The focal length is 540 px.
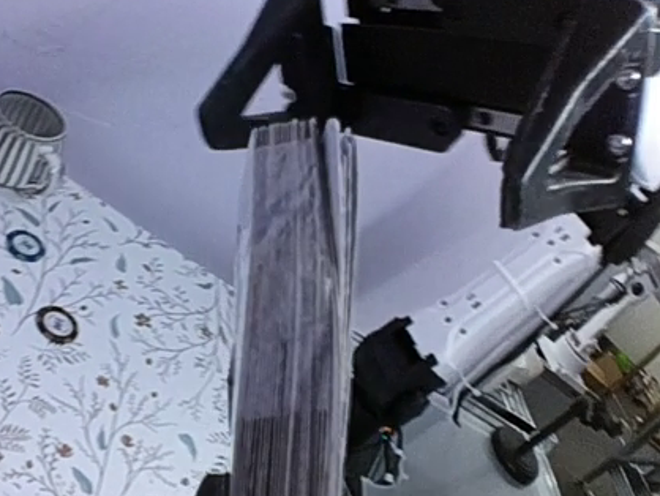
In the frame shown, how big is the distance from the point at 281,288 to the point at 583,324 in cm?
143.2

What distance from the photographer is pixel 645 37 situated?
0.426 feet

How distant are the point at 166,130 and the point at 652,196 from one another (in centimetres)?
53.7

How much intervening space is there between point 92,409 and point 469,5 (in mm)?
381

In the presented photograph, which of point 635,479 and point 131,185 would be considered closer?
point 131,185

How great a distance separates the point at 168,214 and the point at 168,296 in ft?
0.519

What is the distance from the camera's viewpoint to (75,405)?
374 mm

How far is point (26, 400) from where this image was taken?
1.125 ft

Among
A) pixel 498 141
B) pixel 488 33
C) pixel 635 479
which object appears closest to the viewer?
pixel 488 33

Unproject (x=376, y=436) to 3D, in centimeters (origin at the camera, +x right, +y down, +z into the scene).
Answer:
(5.1, 19.6, 53.7)

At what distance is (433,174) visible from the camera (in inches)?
26.56

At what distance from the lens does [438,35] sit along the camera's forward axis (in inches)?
7.24

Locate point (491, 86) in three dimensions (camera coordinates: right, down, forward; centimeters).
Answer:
(5.9, -5.8, 18.4)

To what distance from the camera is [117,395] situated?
41.1 centimetres

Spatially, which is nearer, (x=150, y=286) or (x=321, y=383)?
(x=321, y=383)

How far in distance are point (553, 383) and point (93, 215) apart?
1158 millimetres

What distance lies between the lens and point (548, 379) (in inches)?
49.75

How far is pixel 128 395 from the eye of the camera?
420 mm

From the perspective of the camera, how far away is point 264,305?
0.259 ft

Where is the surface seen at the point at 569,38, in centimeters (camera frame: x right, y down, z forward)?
(6.5, -5.4, 12.7)

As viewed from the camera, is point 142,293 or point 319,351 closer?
point 319,351

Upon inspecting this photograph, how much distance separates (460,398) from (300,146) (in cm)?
79.0

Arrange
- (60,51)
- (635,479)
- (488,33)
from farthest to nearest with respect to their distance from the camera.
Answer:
(635,479), (60,51), (488,33)
